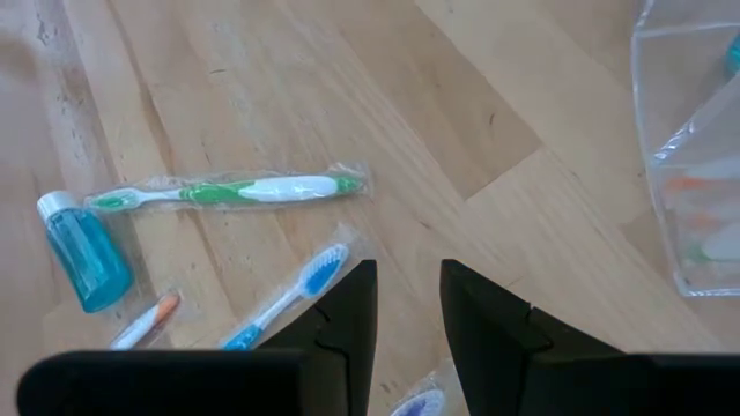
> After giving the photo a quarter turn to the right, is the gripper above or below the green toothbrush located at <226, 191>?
Below
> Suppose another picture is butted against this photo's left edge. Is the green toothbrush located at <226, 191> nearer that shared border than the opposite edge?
Yes
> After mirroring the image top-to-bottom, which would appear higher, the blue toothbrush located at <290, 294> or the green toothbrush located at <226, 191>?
The blue toothbrush
